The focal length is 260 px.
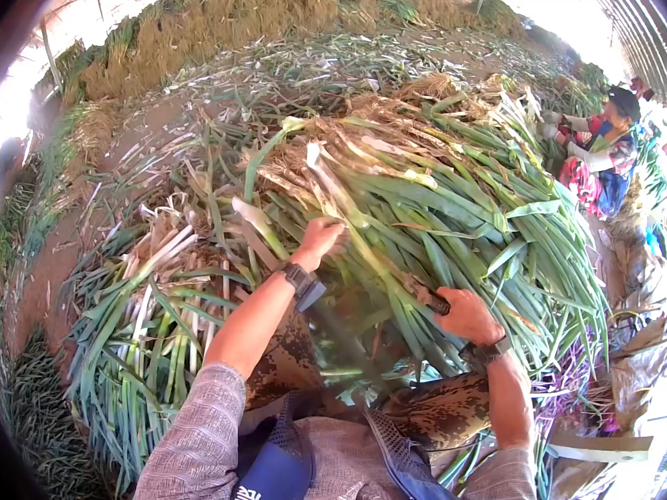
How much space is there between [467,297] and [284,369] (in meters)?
0.386

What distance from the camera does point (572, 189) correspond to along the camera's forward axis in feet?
2.732

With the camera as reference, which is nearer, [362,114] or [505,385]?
[505,385]

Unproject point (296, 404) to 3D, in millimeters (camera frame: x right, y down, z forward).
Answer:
(-69, 269, 387)

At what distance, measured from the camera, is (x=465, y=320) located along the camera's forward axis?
1.256 feet

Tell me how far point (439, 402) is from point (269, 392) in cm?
34.6

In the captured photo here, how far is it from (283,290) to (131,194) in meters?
1.338

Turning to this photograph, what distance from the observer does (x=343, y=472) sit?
8.02 inches

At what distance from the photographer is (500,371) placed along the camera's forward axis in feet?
1.045

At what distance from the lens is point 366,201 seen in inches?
24.17

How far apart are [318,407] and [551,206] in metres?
0.698

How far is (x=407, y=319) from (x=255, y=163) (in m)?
0.599

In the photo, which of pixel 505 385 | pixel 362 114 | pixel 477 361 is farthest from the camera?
pixel 362 114

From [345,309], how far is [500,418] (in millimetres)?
433

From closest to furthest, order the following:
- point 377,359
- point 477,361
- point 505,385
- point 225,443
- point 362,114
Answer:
point 225,443 < point 505,385 < point 477,361 < point 377,359 < point 362,114

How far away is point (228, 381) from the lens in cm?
26.4

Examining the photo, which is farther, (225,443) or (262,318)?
(262,318)

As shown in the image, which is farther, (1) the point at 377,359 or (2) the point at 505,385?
(1) the point at 377,359

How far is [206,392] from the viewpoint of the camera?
231 mm

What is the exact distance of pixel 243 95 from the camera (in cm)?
138.9

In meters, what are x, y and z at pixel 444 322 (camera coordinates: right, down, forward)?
(0.197, 0.130, 0.414)

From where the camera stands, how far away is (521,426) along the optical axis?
0.814ft

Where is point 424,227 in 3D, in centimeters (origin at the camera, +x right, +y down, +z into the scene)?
(19.9, -5.1, 53.5)
